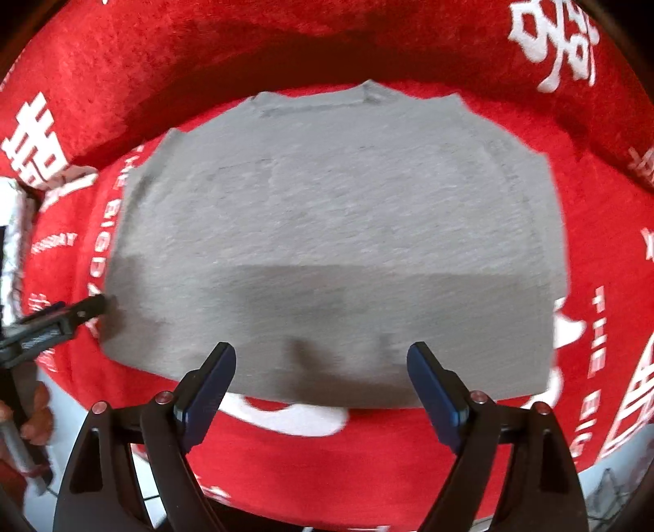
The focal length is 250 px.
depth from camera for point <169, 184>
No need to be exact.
It's about 22 centimeters away.
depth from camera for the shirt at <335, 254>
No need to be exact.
It's about 18 centimeters away.
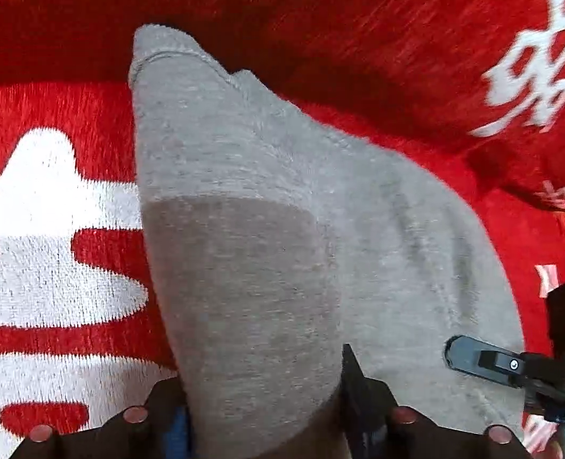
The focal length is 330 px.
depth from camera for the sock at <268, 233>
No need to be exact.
It's about 10 centimeters away.
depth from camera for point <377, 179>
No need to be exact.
It's about 20 centimeters away.
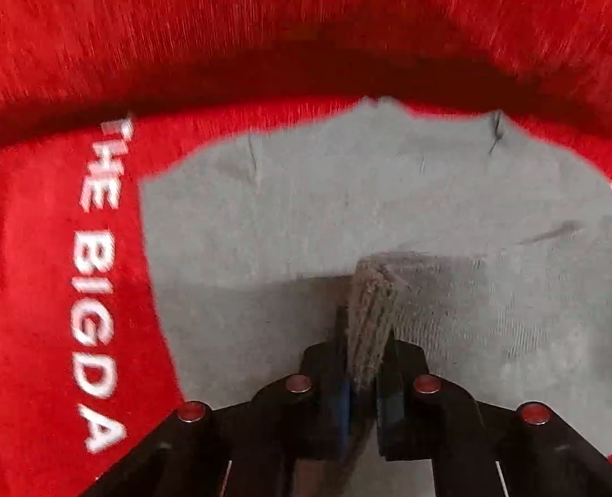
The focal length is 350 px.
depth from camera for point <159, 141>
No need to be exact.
It's about 25 centimeters away.
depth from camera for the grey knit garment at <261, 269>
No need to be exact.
It's about 20 centimeters away.
